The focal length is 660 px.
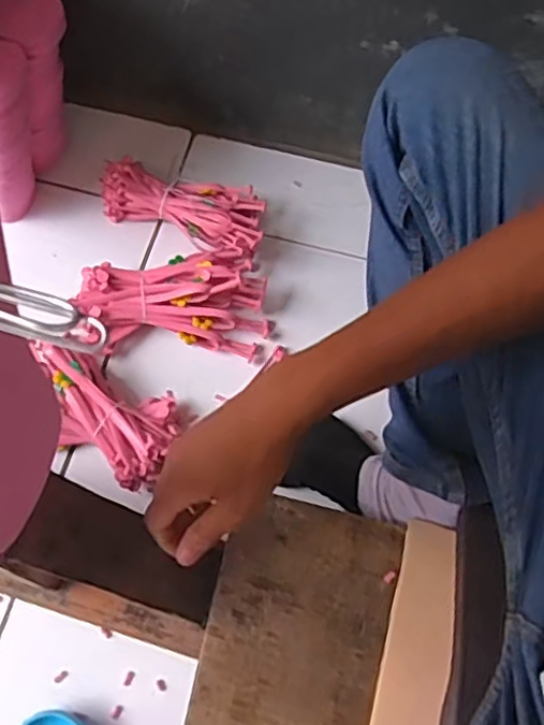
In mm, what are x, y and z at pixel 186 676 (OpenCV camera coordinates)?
(-82, 278, 650)

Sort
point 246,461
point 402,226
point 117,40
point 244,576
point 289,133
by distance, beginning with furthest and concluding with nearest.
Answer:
point 289,133
point 117,40
point 244,576
point 402,226
point 246,461

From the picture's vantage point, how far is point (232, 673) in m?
0.569

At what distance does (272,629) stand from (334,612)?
0.053 m

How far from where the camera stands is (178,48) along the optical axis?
29.36 inches

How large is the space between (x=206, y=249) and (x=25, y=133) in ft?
0.838

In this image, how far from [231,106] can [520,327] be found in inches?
21.27

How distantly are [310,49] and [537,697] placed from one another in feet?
2.032

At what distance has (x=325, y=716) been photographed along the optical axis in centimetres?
56.6

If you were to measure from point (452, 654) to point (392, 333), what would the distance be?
290mm

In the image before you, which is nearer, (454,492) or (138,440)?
(454,492)

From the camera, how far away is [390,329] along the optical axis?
432mm

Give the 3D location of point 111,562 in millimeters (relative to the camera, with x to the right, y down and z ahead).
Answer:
(-118, 141, 498)

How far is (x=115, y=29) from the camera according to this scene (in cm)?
73.1

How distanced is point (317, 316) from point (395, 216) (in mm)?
280

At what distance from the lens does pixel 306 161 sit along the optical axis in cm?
87.3

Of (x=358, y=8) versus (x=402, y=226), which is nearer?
(x=402, y=226)

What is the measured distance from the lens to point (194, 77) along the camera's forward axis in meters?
0.785

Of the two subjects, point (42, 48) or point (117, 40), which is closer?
point (42, 48)

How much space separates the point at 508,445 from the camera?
48.4 cm

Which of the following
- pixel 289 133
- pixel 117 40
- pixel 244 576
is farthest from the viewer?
pixel 289 133

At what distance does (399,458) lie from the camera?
24.53 inches

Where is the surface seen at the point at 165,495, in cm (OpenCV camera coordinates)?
(-7.4, 8.7, 46.4)
